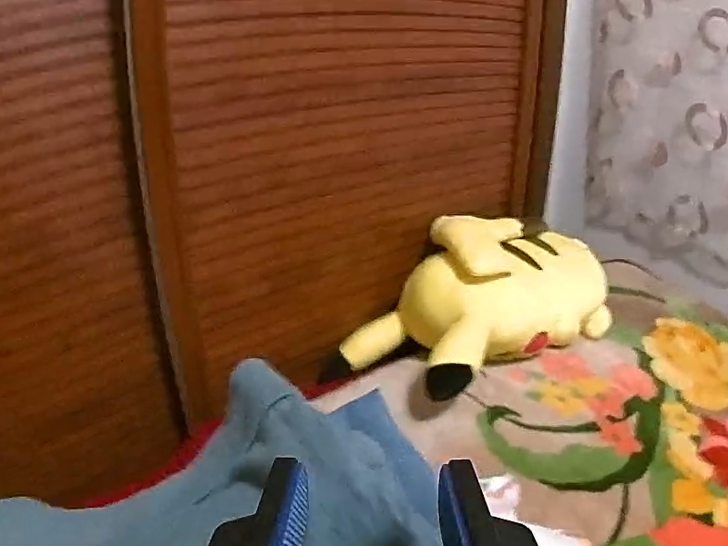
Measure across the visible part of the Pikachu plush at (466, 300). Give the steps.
Physical size: about 22.9 cm
Edges: (434, 221), (491, 359)
Apparent size = sqrt((491 - 434)^2 + (359 - 221)^2) = 149 px
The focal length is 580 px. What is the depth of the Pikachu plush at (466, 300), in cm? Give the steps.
Distance = focal length * physical size / apparent size = 580 * 22.9 / 149 = 89.1 cm
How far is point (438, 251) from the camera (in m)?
0.99
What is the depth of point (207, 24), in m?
0.58
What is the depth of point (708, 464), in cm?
69.8
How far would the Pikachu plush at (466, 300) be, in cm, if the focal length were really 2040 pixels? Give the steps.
Distance = focal length * physical size / apparent size = 2040 * 22.9 / 149 = 313.5 cm
